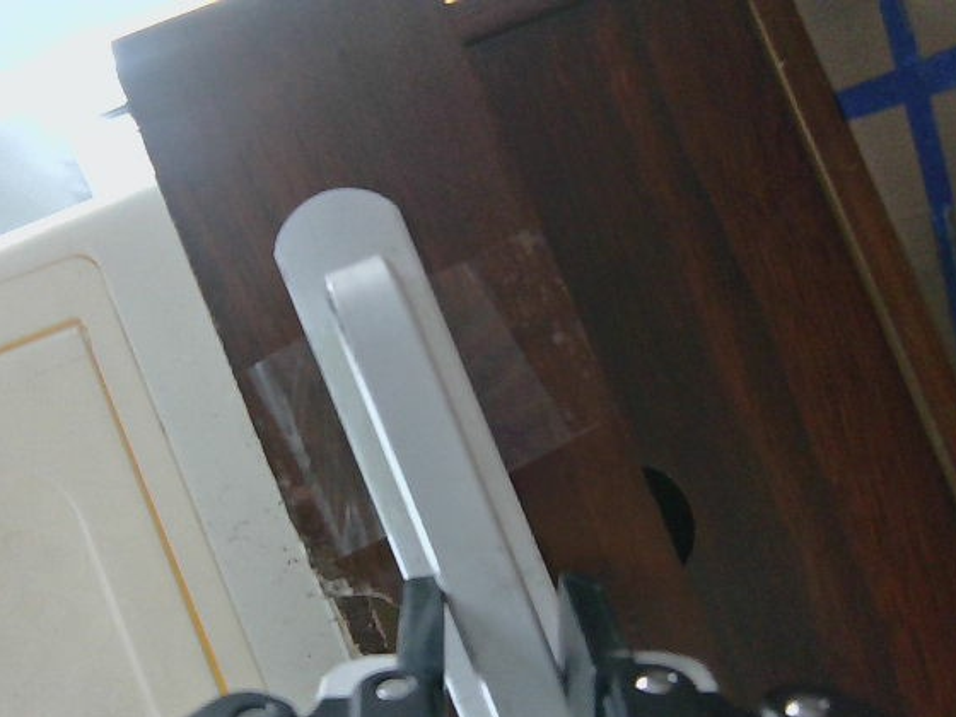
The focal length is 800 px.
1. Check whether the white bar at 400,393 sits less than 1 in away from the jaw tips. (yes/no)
no
